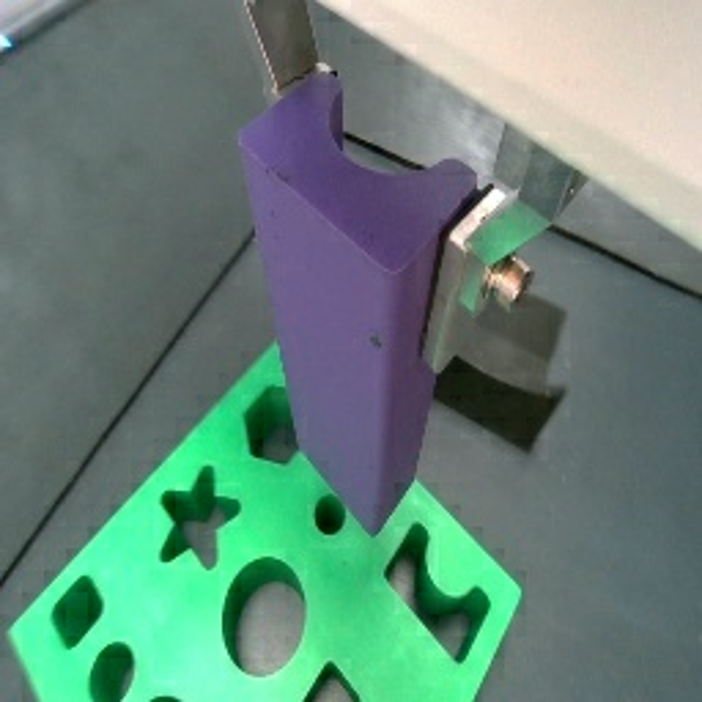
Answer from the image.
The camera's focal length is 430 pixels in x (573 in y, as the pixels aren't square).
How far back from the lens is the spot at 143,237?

around 39.6 centimetres

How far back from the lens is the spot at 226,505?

around 30.9 centimetres

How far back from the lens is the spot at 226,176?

around 45.7 centimetres

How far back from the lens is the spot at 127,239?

around 38.6 centimetres

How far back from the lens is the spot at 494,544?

around 34.0 centimetres

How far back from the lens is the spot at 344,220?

around 11.1 centimetres

